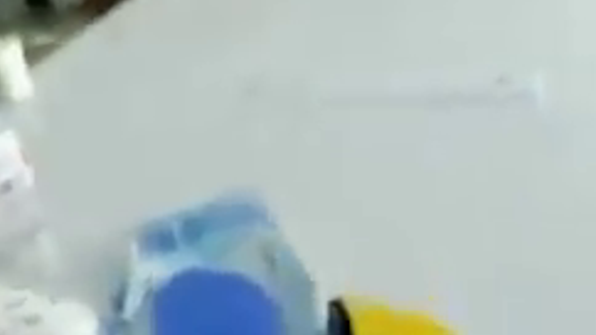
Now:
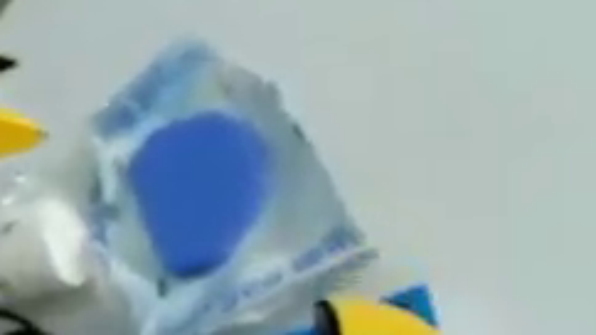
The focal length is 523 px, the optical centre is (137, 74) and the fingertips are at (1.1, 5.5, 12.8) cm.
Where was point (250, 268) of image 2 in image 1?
out of view
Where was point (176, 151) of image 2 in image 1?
[202, 298]
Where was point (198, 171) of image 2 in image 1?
[217, 327]
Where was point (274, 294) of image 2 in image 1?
out of view
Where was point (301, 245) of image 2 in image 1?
out of view
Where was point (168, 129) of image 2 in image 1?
[203, 273]
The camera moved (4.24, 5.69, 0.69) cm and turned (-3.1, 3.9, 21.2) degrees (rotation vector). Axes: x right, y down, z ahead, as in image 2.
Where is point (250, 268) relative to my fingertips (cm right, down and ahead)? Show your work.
Same point in image 1: out of view, so can't triangulate
Depth by eye ~ 21.3 cm
Right of the camera ~ 4.9 cm
Down from the camera ~ 8.5 cm
From the fingertips = (right, down, depth) - fingertips = (4.9, 8.5, 21.3) - (1.1, 5.5, 12.8) = (3.8, 3.0, 8.5) cm
Between the fingers? no
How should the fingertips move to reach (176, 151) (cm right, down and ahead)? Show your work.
Same point in image 1: (202, 298)
Lens distortion: too large to triangulate
Depth by eye ~ 29.8 cm
Right of the camera = (x - centre x) * depth / focal length = (176 - 137) * 29.8 / 523 = 2.2 cm
Down from the camera = (y - centre y) * depth / focal length = (151 - 74) * 29.8 / 523 = 4.4 cm
From the fingertips = (right, down, depth) - fingertips = (2.2, 4.4, 29.8) - (1.1, 5.5, 12.8) = (1.1, -1.1, 17.0) cm
Between the fingers? no
